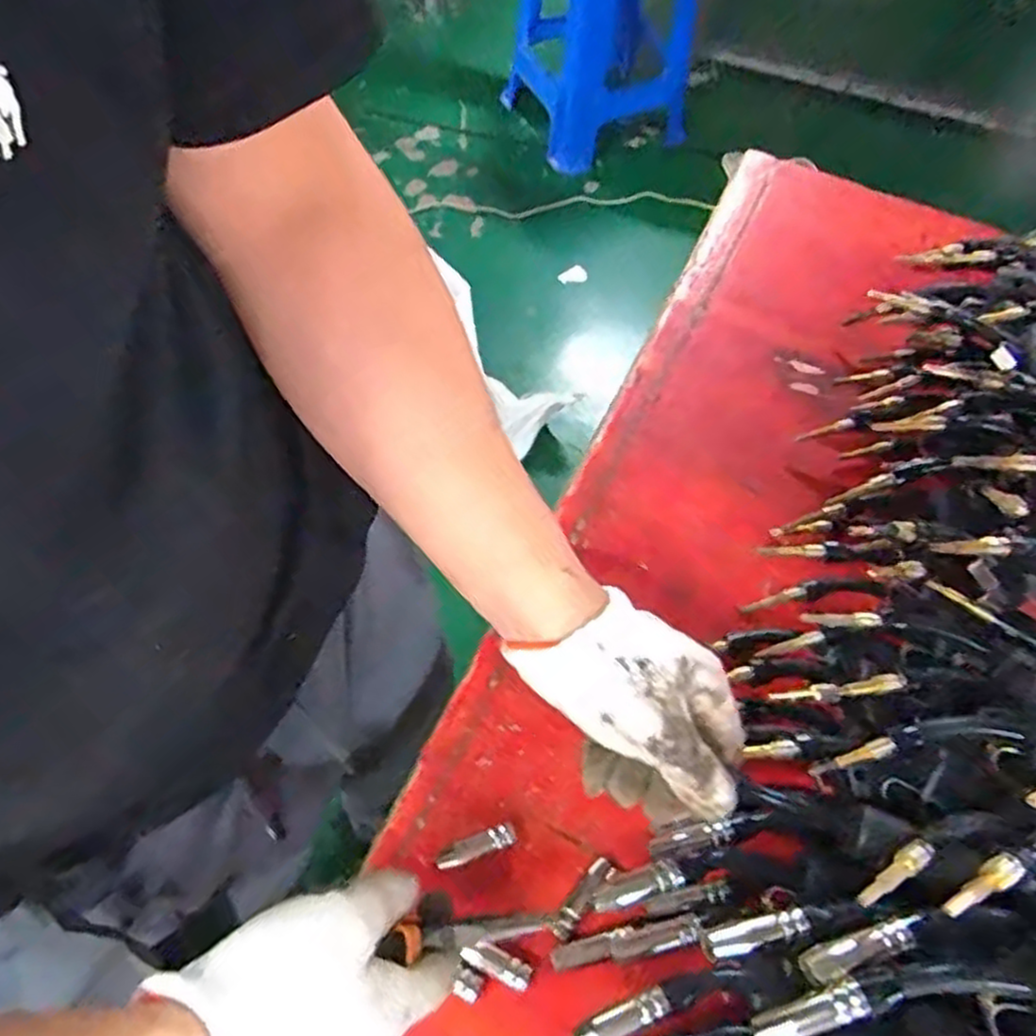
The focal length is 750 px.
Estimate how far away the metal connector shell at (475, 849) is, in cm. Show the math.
Endpoints: (434, 864), (516, 831)
True span ≈ 5.8 cm
Span in pixels = sqrt((516 - 434)^2 + (864 - 831)^2) = 88 px
Distance = focal length * true span / span in pixels = 750 * 5.8 / 88 = 49.4 cm
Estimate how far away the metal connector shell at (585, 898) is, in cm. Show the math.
Endpoints: (609, 860), (555, 937)
True span ≈ 6.1 cm
Span in pixels = sqrt((609 - 555)^2 + (937 - 860)^2) = 94 px
Distance = focal length * true span / span in pixels = 750 * 6.1 / 94 = 48.7 cm
